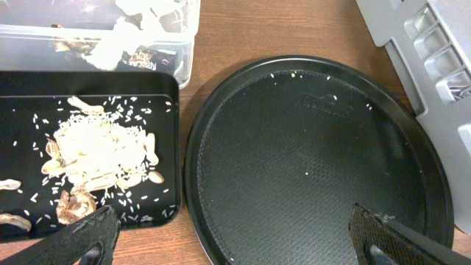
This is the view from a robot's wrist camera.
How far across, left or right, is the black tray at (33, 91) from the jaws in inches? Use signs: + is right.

-10.1

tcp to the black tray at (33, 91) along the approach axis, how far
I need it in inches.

8.6

